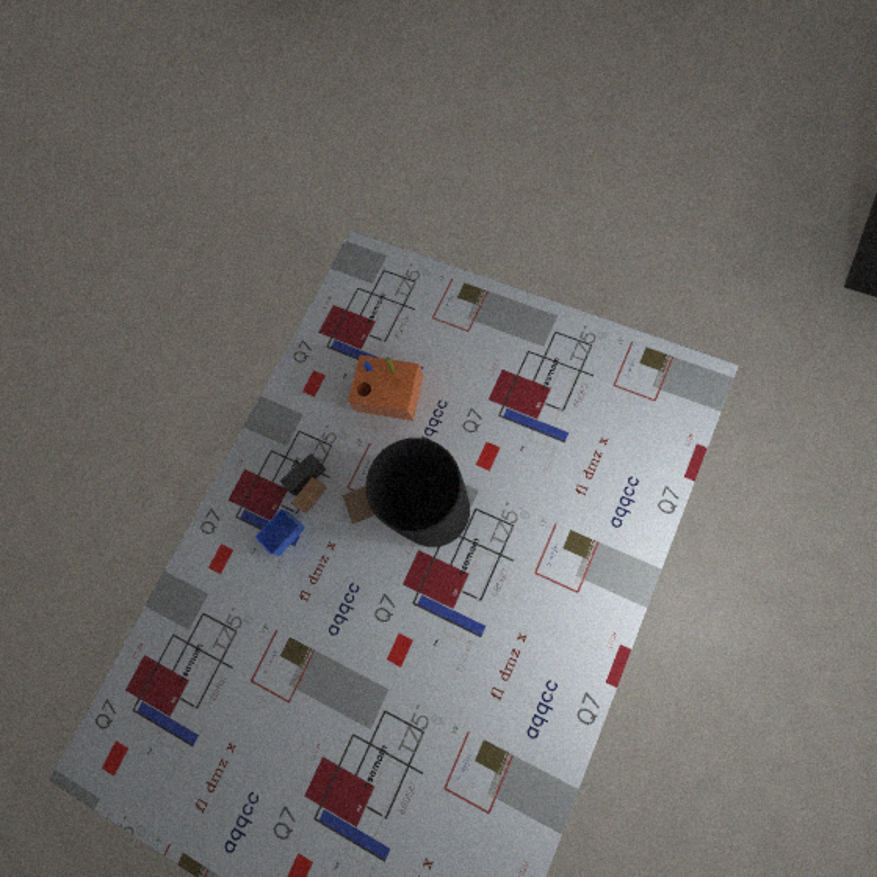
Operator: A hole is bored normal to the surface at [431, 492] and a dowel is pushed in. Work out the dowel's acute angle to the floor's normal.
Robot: 0 deg.
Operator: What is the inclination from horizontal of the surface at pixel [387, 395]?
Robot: 2 deg.
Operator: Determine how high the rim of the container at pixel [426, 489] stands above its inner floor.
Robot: 0.199 metres.
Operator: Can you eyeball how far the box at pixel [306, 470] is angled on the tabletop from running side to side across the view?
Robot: 42 deg.
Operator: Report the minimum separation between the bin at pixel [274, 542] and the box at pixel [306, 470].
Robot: 0.029 metres.
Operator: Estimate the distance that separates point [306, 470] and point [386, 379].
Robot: 0.201 metres.
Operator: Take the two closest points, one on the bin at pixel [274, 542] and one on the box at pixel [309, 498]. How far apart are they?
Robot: 0.017 metres.
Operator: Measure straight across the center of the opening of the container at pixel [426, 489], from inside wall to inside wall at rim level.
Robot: 0.124 metres.
